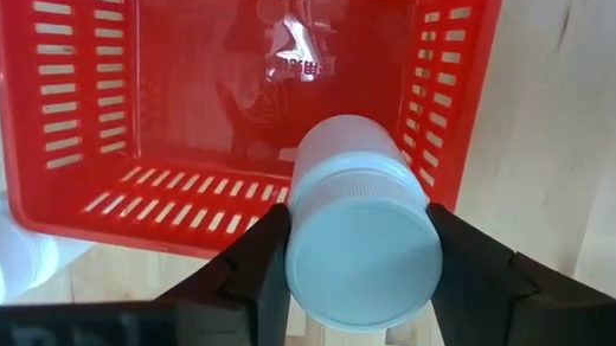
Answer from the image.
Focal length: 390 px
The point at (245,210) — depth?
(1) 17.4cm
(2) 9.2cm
(1) 17.4cm
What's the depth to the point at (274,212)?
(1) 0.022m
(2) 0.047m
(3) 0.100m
(3) 0.100m
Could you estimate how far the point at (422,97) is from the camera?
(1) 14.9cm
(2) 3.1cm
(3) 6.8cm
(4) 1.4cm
(1) 14.9cm
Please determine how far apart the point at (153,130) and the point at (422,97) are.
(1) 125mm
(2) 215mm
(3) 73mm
(1) 125mm
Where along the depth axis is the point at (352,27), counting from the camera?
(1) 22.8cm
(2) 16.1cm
(2) 16.1cm
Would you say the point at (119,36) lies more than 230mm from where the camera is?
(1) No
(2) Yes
(1) No
